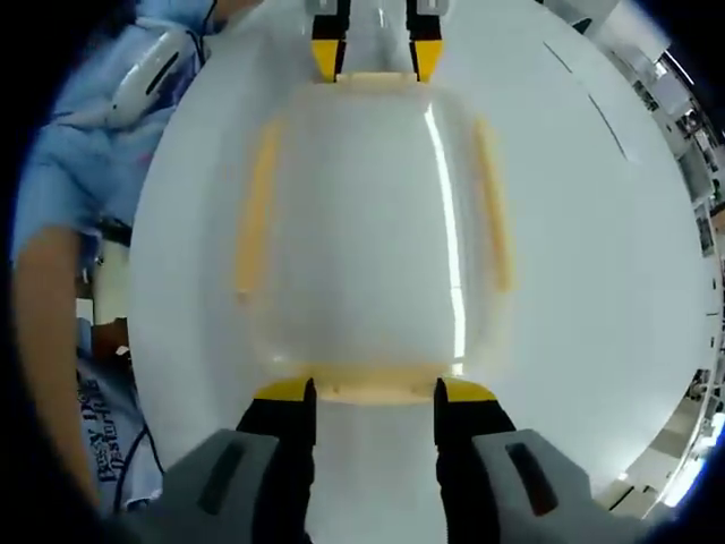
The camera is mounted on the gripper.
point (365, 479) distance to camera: 109 mm
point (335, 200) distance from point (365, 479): 172 mm
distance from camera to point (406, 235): 128 mm
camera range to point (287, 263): 126 mm
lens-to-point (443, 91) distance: 140 mm
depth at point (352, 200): 129 mm
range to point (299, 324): 123 mm
